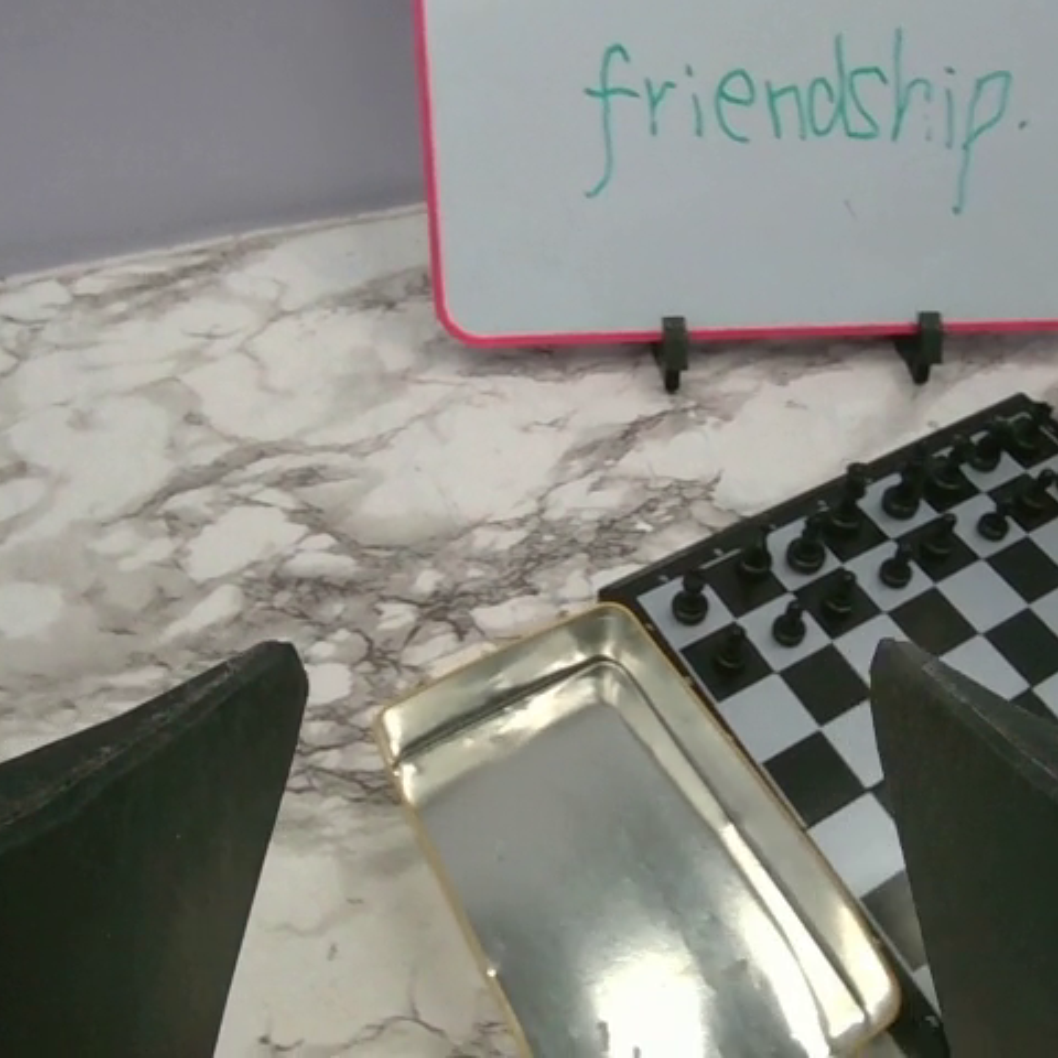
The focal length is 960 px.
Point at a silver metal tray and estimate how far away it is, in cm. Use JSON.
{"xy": [657, 913], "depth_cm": 36.9}
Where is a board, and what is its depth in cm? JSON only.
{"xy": [761, 166], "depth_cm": 52.7}
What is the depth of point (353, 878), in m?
0.38
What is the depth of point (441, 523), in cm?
48.5
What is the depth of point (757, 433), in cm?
53.5
